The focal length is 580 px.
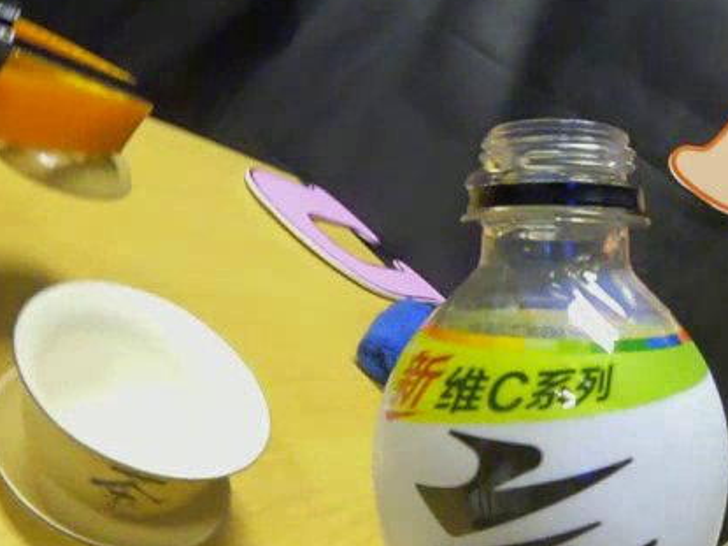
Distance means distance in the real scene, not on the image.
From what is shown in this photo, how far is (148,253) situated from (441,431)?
1.535 feet

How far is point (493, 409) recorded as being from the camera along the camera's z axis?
71mm

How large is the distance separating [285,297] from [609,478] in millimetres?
507

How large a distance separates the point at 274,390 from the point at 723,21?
2.758 feet

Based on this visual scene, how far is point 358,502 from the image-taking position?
0.310m

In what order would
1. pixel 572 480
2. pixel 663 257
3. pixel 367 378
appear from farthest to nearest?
1. pixel 663 257
2. pixel 367 378
3. pixel 572 480

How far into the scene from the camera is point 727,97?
0.645 m

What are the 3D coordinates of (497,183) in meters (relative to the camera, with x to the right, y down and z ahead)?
(0.021, -0.017, 0.089)

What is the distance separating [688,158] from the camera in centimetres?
66.7

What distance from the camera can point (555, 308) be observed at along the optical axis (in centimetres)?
7.8

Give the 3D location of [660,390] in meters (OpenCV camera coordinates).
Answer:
(0.040, 0.018, 0.068)

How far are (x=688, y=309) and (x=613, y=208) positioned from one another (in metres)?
0.670

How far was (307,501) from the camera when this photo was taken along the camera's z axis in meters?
0.290

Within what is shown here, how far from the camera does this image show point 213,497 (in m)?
0.226

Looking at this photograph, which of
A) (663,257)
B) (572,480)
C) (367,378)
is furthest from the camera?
(663,257)

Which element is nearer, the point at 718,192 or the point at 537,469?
the point at 537,469

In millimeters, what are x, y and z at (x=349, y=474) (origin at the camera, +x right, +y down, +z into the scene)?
(-14, 140, 334)

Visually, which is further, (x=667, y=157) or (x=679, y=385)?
(x=667, y=157)

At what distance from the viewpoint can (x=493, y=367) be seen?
2.93 inches

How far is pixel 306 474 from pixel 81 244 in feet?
0.967

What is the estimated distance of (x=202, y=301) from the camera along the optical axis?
1.522ft

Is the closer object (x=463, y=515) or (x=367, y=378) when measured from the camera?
(x=463, y=515)

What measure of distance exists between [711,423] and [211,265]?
1.660 ft
